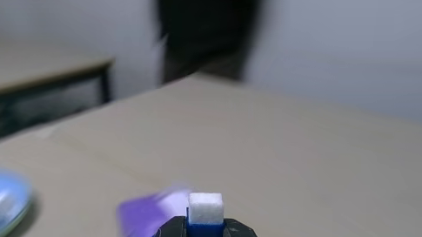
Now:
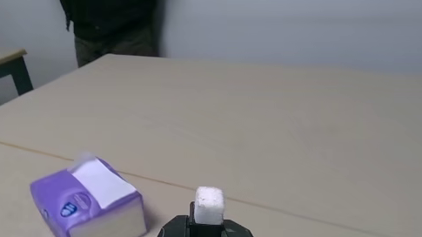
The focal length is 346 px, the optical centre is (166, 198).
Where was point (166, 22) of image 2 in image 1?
[254, 50]
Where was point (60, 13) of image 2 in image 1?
[150, 26]
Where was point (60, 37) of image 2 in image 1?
[147, 50]
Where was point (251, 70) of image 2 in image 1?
[342, 114]
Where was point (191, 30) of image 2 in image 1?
[279, 62]
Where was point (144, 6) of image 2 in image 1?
[236, 32]
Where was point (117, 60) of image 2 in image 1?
[202, 82]
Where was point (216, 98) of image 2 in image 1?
[303, 139]
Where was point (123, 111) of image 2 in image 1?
[205, 138]
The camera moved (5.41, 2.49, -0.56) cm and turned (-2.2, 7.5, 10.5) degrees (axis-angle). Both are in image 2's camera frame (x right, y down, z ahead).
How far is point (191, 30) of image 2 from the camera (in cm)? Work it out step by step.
Same point in image 1: (279, 62)
Lens distortion: small
Without the rotation = (279, 62) rotated by (2.2, -7.5, -10.5) degrees = (205, 37)
Shift in x = 205 − 191 = 14 px
Pixels from centre = 205 − 166 = 39 px
Depth = (focal length × move right − pixels from centre × move ahead) ÷ shift = (346 × 5.41 − 39 × (-0.56)) ÷ 14 = (1871.86 − (-21.84)) ÷ 14 = 1893.7 ÷ 14 = 135.3 cm
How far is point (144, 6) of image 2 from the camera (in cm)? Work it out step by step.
Same point in image 1: (236, 32)
Lens distortion: small
Without the rotation = (236, 32) rotated by (2.2, -7.5, -10.5) degrees = (158, 12)
Shift in x = 158 − 144 = 14 px
Pixels from centre = 158 − 166 = -8 px
Depth = (focal length × move right − pixels from centre × move ahead) ÷ shift = (346 × 5.41 − (-8) × (-0.56)) ÷ 14 = (1871.86 − 4.48) ÷ 14 = 1867.38 ÷ 14 = 133.4 cm
